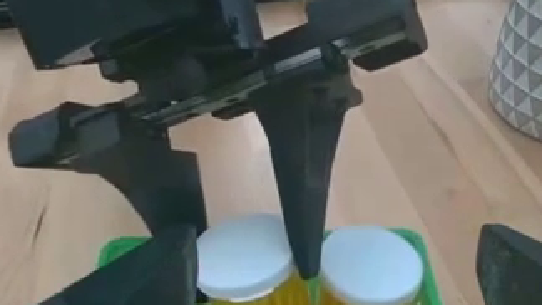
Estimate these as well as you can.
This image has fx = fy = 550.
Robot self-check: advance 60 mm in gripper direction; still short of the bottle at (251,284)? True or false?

True.

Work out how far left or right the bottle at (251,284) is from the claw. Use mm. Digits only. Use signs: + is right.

-27

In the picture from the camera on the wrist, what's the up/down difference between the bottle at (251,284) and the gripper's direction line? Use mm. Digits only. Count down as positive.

68

